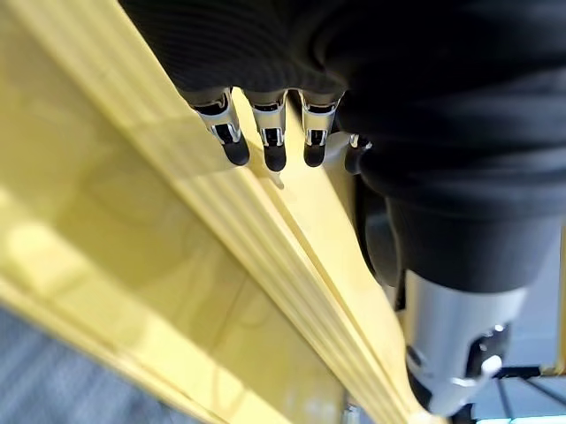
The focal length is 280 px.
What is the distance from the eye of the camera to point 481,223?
0.06 metres

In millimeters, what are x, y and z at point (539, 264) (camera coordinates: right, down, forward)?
(65, 10, 72)

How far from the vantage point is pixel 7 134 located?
164 mm

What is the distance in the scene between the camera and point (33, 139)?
0.571 feet

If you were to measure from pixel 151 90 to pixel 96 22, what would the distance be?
4.0 cm

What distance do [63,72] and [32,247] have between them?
0.12 meters

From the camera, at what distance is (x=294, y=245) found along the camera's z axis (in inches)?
8.47

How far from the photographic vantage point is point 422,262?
7.7cm

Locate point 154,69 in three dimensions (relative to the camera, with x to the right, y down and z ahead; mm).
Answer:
(-75, -89, 156)

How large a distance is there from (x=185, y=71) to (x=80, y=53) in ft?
0.44

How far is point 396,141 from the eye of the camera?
0.06 meters

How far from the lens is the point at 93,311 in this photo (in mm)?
200

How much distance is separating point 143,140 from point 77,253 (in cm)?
9.2

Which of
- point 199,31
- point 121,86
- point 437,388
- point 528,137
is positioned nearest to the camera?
point 528,137

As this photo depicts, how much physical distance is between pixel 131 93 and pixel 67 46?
4.3 centimetres

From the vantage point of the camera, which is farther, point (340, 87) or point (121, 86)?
point (121, 86)

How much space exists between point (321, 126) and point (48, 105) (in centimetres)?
17.7

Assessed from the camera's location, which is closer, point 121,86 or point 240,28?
point 240,28

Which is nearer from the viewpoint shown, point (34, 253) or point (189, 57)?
point (189, 57)

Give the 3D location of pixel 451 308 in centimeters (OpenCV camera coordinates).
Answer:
(4.9, 2.4, 8.4)

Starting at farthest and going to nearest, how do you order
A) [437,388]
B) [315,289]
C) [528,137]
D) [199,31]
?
[315,289]
[437,388]
[199,31]
[528,137]

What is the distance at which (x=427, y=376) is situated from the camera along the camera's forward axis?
0.372 feet

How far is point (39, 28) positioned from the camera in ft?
0.52
